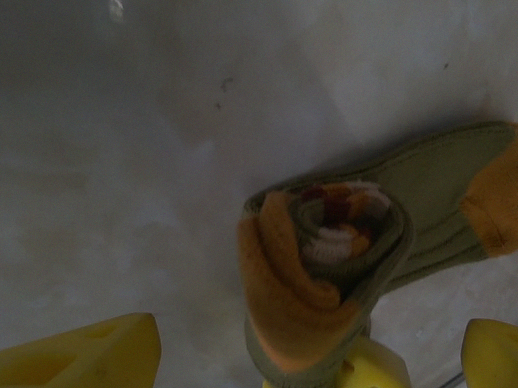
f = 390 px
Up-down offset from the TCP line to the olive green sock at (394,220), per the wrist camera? Up by 1.4 centimetres.
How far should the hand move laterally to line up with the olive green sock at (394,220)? Right by 2.5 centimetres.
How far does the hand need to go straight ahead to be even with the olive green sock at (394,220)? ~3.2 centimetres.
